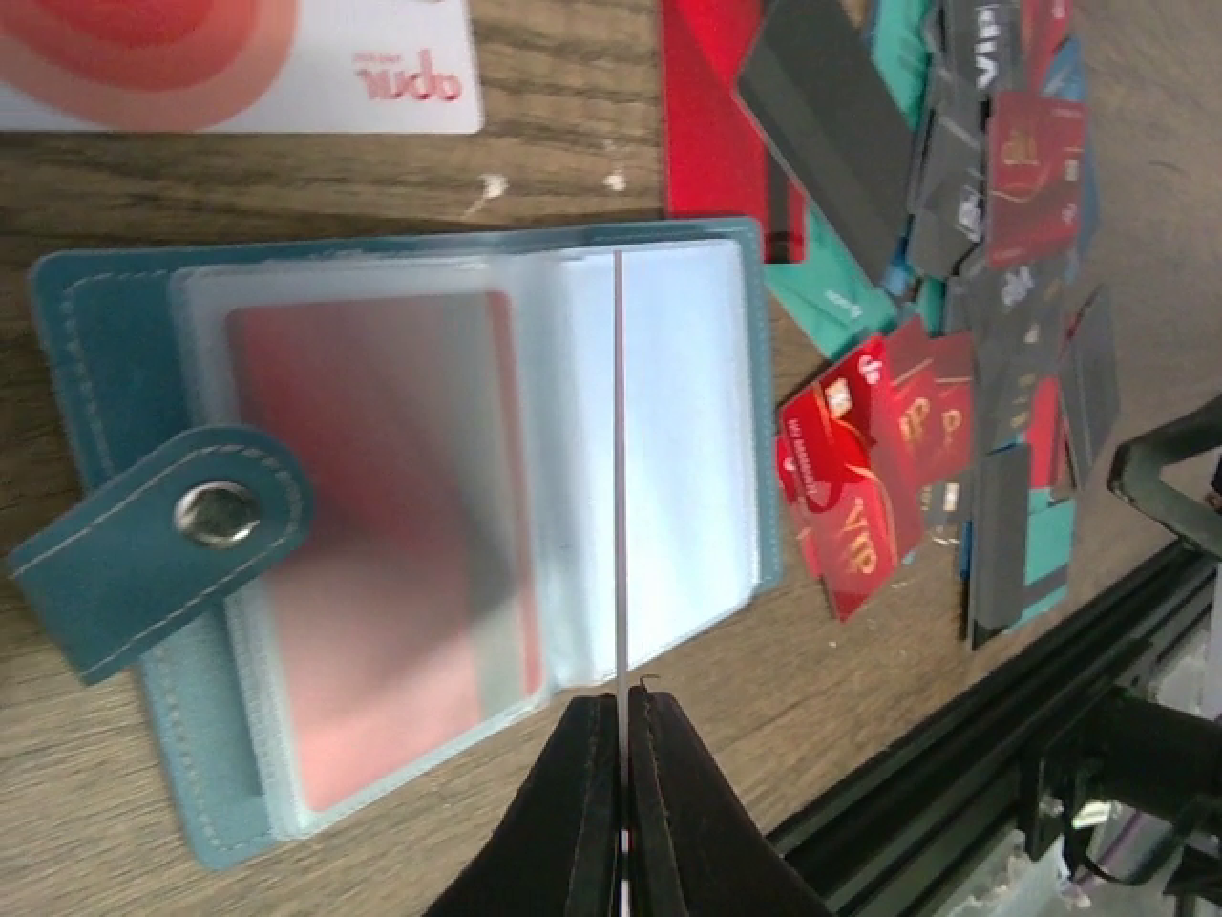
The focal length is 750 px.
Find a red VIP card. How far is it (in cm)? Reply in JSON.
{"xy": [1037, 134], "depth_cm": 29.1}
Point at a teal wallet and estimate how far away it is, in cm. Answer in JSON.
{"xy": [319, 428], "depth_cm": 12.0}
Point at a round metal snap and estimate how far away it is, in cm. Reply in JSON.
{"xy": [214, 514], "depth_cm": 10.1}
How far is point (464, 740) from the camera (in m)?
0.149
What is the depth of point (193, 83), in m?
0.116
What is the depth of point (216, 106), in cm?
11.8
